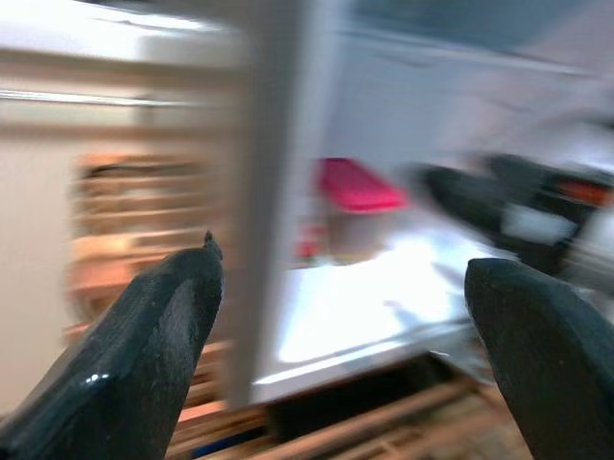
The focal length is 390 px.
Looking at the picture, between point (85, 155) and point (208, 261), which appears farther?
point (85, 155)

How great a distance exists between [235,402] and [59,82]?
44.0cm

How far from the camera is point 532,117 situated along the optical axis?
41.9cm

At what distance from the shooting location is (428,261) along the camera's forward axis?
366 mm

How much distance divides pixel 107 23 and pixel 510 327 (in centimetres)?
53.2

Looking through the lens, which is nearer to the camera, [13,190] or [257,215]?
[257,215]

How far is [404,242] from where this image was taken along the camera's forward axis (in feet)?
1.260

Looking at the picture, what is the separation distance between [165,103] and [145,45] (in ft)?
0.248

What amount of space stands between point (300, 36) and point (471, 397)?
0.288 meters

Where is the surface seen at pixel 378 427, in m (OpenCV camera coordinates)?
(0.047, 0.135, 0.263)

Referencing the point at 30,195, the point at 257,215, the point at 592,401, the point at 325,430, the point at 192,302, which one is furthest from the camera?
the point at 30,195

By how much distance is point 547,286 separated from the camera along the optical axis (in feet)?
0.244

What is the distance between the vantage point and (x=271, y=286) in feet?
0.648

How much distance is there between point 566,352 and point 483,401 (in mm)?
273

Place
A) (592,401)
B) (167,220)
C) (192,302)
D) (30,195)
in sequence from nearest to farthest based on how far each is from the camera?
(592,401) < (192,302) < (167,220) < (30,195)

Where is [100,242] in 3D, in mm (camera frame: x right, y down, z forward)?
(-200, 12, 366)

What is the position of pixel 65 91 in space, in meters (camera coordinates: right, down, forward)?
(-0.298, -0.170, 0.466)

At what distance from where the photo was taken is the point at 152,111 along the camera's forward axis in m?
0.515

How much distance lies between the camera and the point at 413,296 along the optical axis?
1.049ft

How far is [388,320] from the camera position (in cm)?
29.2

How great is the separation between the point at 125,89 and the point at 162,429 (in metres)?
0.518

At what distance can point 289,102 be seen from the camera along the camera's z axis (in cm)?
14.6

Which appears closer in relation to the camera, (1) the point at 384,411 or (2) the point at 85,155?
(1) the point at 384,411
